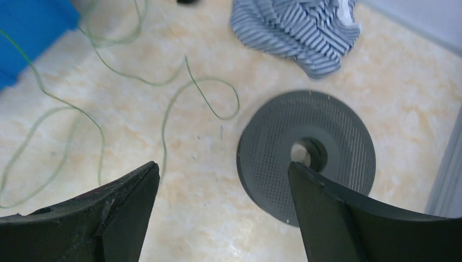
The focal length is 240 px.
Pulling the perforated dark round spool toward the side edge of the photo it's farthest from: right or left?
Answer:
left
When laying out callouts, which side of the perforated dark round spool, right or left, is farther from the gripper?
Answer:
right
